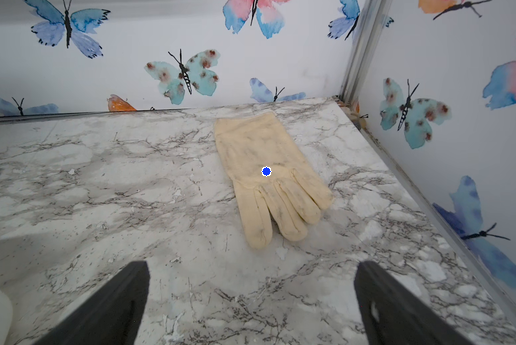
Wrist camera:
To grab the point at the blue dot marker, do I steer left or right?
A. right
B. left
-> A. right
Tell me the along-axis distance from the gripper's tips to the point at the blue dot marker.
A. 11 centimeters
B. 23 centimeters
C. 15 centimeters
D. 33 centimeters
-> B. 23 centimeters
